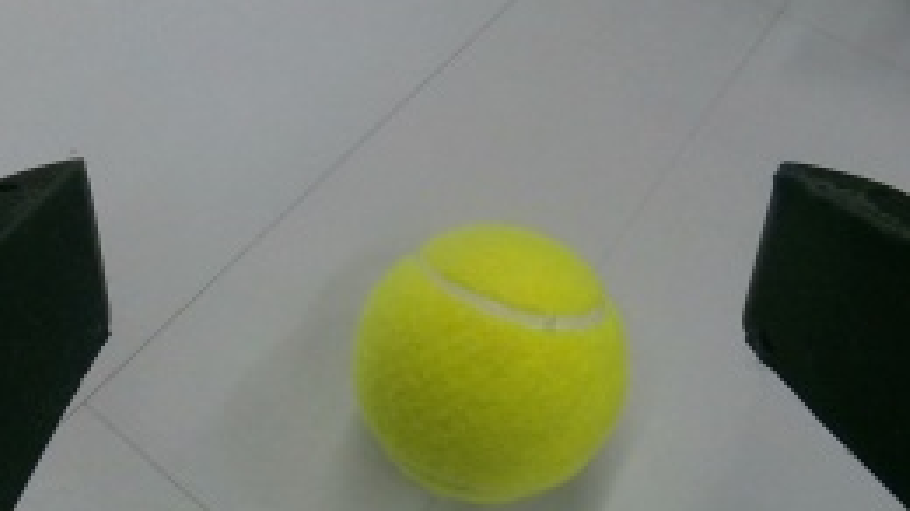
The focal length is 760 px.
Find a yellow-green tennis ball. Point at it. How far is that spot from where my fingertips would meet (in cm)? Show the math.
Where the fingertips would meet: at (411, 233), depth ≈ 10.8 cm
Yellow-green tennis ball: at (488, 330), depth ≈ 16.2 cm
Ahead = object depth - fingertip depth = 16.2 - 10.8 = 5.4 cm
Right of the fingertips ≈ 1.9 cm
Down from the fingertips ≈ 1.8 cm
Distance = sqrt(ahead^2 + right^2 + down^2) = sqrt(5.4^2 + 1.9^2 + 1.8^2) = 6.0 cm
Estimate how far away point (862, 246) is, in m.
0.078
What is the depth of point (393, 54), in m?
0.297
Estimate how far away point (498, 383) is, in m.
0.160
